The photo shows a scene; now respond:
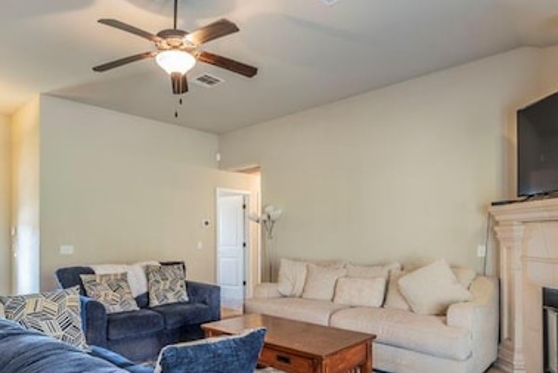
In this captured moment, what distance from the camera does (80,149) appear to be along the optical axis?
5.12 meters

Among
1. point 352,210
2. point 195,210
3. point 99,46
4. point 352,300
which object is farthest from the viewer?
point 195,210

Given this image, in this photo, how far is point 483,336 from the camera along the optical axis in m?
3.50

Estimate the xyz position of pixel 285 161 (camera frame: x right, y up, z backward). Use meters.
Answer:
(0.07, 0.33, -6.04)

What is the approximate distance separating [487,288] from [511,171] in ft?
3.76

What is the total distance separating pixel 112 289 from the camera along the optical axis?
3973 millimetres

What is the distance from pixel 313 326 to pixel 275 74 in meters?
2.62

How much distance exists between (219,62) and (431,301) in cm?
269

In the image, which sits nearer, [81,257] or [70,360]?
[70,360]

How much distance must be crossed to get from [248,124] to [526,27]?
372cm

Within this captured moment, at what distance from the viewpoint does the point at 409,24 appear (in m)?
3.59

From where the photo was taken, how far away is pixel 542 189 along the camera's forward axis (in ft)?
11.9

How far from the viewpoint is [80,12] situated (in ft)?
10.3

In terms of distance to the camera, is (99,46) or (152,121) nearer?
(99,46)

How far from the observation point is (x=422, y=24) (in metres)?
3.60

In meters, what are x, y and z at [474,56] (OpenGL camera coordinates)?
(1.84, 1.21, -4.33)

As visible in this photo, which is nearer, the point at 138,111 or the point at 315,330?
the point at 315,330

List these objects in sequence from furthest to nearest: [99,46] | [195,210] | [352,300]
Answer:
[195,210] > [352,300] > [99,46]

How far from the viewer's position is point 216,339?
4.07ft

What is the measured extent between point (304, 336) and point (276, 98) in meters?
3.20

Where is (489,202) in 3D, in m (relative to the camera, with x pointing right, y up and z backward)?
(2.01, -0.18, -4.23)

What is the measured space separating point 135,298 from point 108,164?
2.00m

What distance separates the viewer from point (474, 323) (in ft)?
10.9
